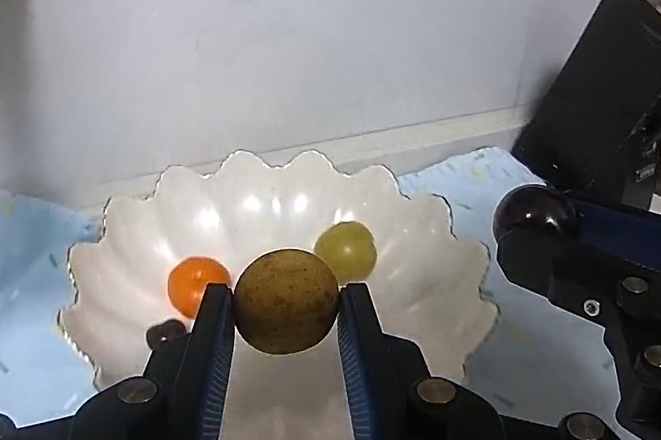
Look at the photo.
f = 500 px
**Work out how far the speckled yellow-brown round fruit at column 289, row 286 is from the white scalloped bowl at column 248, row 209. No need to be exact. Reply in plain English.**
In the real scene, the speckled yellow-brown round fruit at column 289, row 286 and the white scalloped bowl at column 248, row 209 are separated by 32 cm, point to point.

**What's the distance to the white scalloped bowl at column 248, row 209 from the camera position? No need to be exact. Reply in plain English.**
In this image, the depth of the white scalloped bowl at column 248, row 209 is roughly 43 cm.

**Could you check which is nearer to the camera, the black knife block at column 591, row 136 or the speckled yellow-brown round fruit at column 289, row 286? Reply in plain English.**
Of the two, the black knife block at column 591, row 136 and the speckled yellow-brown round fruit at column 289, row 286, the one nearest the camera is the speckled yellow-brown round fruit.

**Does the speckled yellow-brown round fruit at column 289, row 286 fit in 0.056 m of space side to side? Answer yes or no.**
Yes

